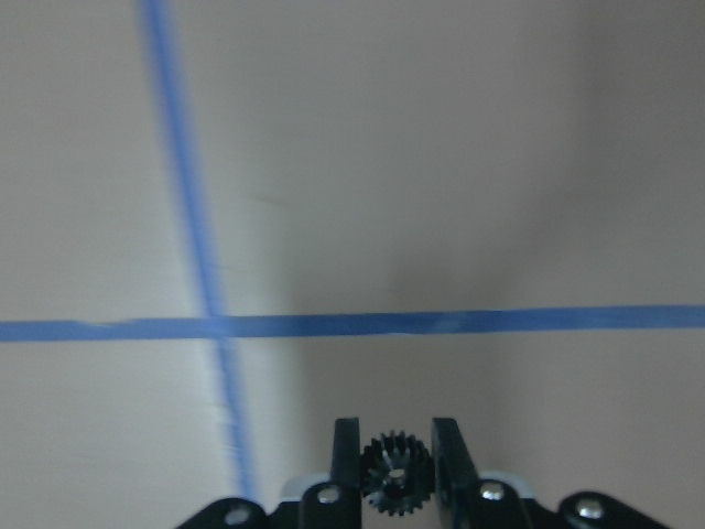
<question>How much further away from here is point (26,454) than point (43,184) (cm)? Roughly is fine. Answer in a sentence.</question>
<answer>Along the optical axis, point (26,454) lies beyond point (43,184) by 4 centimeters.</answer>
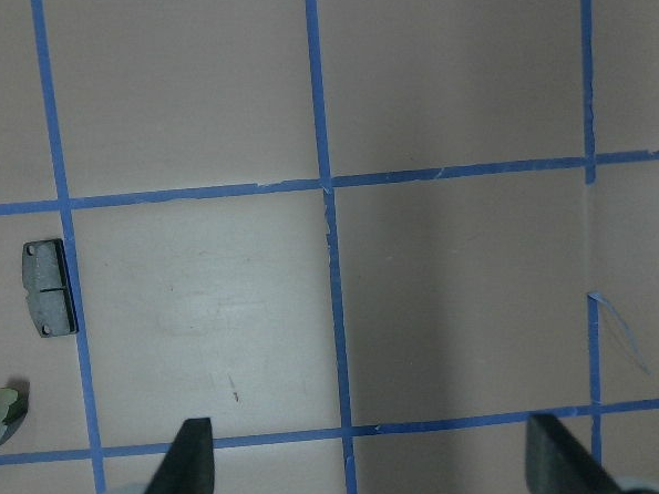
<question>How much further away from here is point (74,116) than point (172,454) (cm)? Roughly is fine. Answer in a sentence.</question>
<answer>Along the optical axis, point (74,116) lies beyond point (172,454) by 33 centimeters.</answer>
